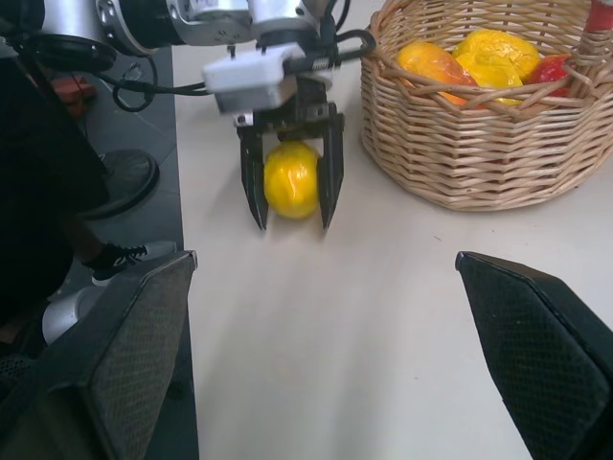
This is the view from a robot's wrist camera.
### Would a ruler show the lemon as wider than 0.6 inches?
yes

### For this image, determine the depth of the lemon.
10.6 inches, roughly.

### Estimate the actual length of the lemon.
It comes to about 2.3 inches.

